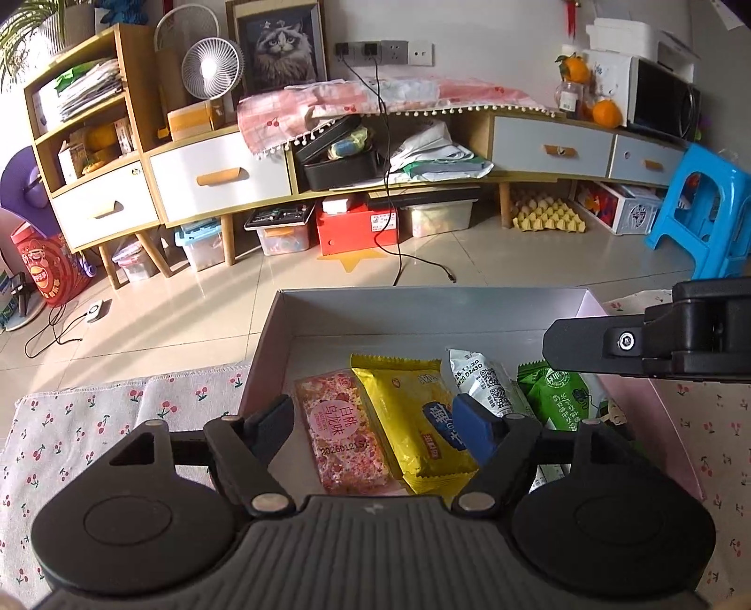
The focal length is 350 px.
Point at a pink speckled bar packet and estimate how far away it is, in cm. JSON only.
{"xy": [350, 460], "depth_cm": 16.2}
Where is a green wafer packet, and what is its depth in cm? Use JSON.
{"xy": [556, 394], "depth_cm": 17.3}
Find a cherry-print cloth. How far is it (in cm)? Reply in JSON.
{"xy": [79, 418], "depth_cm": 21.5}
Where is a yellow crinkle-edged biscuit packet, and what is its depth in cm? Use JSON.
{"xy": [410, 399], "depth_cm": 18.4}
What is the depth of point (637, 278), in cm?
85.1
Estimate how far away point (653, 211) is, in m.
0.968
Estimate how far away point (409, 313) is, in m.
0.260
